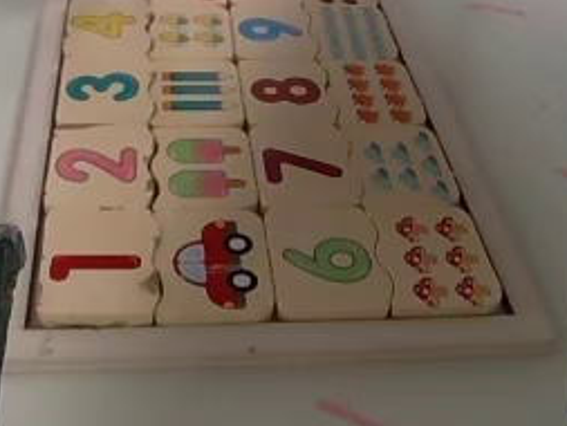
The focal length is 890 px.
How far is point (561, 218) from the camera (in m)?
0.243
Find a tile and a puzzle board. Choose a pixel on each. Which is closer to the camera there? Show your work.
Tile: pixel (211, 258), depth ≈ 21.3 cm
Puzzle board: pixel (247, 187), depth ≈ 23.5 cm
Compare the depths: 21.3 < 23.5
Closer: tile
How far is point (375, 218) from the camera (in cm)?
22.9
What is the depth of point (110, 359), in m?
0.191
